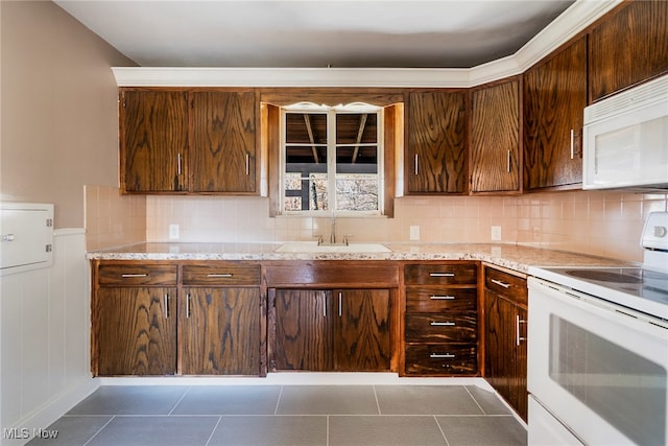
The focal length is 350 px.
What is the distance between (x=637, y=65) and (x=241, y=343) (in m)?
2.47

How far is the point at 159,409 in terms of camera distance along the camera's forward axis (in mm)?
2047

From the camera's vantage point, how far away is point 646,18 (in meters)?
1.41

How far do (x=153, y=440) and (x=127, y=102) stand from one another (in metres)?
2.20

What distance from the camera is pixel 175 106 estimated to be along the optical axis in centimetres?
256

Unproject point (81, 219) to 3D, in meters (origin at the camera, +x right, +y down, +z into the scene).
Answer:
(-1.57, -0.02, 2.18)

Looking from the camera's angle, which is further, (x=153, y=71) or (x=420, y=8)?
(x=153, y=71)

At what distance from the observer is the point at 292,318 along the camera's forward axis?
2273 millimetres

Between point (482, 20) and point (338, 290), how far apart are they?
189cm

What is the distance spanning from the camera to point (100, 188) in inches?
92.8

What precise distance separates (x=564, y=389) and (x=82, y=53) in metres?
3.13

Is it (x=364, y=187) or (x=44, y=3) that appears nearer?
(x=44, y=3)

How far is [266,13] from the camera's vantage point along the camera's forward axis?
2.04m

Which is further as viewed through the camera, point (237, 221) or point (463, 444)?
point (237, 221)

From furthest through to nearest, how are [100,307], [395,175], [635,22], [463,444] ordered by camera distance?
[395,175] → [100,307] → [463,444] → [635,22]

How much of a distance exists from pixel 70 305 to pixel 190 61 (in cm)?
191

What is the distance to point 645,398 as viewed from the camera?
42.0 inches

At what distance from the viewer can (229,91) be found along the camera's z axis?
255 centimetres

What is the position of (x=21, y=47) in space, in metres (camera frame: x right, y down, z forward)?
(-1.55, -0.87, 1.73)

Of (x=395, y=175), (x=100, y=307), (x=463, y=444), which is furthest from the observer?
(x=395, y=175)

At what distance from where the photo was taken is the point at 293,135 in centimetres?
291

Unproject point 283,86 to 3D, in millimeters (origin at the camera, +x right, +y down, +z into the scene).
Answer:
(-369, -996, 2547)

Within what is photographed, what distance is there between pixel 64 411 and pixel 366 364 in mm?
1776
